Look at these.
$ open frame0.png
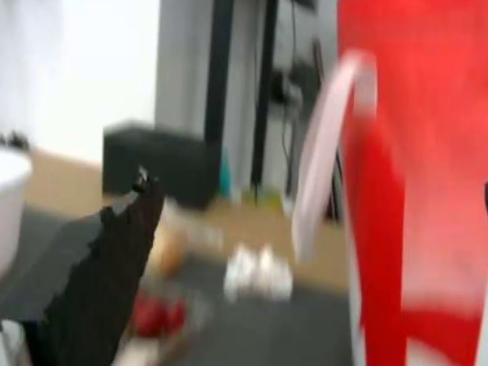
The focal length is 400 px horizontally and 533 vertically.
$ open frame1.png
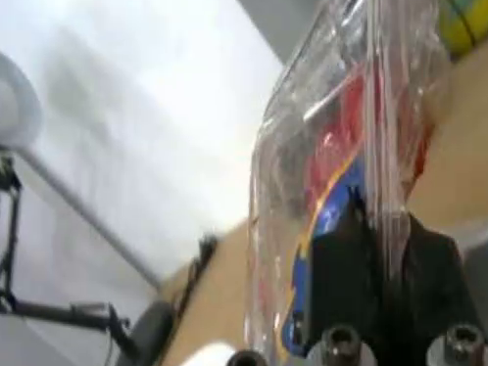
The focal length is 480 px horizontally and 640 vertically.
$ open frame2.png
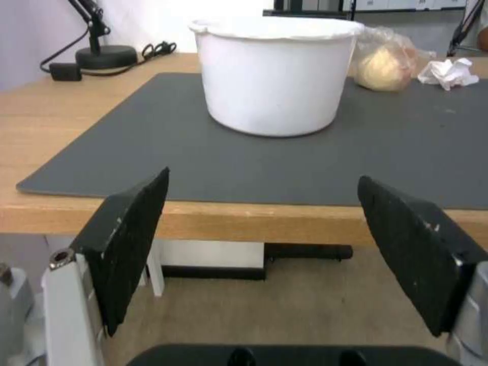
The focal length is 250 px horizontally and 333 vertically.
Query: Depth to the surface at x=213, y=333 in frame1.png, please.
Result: 75.5 cm
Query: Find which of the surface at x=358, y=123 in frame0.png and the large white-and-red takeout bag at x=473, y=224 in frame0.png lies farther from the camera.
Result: the surface at x=358, y=123 in frame0.png
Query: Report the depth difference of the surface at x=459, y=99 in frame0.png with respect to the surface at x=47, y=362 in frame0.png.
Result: 11.6 cm
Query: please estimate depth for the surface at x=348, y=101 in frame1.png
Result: 13.7 cm
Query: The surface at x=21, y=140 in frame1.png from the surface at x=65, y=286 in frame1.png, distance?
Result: 47.2 cm
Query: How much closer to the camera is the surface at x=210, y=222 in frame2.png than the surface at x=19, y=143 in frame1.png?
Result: 56.3 cm
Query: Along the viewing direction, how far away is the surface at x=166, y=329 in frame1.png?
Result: 88.9 cm
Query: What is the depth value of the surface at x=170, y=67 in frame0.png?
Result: 96.1 cm
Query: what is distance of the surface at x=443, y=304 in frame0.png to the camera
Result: 19.7 cm
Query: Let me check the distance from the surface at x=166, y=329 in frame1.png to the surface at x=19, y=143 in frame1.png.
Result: 32.6 cm
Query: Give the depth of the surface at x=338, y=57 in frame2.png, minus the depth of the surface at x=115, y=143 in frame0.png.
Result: -50.9 cm
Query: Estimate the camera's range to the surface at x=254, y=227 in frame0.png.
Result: 75.6 cm
